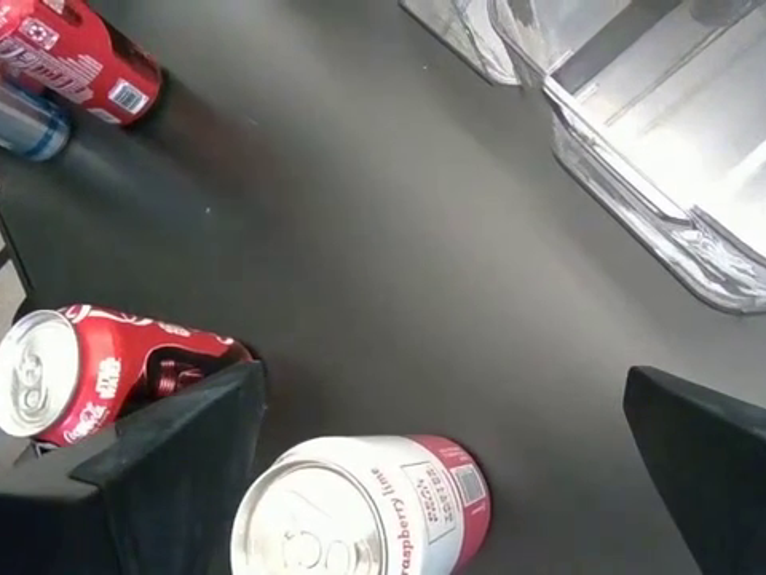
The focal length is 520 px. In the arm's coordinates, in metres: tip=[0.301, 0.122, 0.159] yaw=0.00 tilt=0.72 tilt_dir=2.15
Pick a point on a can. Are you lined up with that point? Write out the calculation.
Can: pixel (348, 503)
Spot straight below the gripper: (558, 396)
Error right in the image ~ -0.047 m
Error up in the image ~ -0.036 m
Image right, in the arm's axes = (cos(yaw), sin(yaw)) = (cos(0.00), sin(0.00)) = (1.000, 0.000)
Image up, in the arm's axes = (-sin(yaw), cos(yaw)) = (0.000, 1.000)
Move = error right * image right + error up * image up = -0.047 * (1.000, 0.000) + (-0.036) * (0.000, 1.000) = (-0.047, -0.036) m
Target = tip + move = (0.301, 0.122) + (-0.047, -0.036) = (0.254, 0.086) m
Length of the move = sqrt((-0.047)**2 + (-0.036)**2) = 0.059 m
Lined up (within 0.02 m)? 0.059 >= 0.02, so no
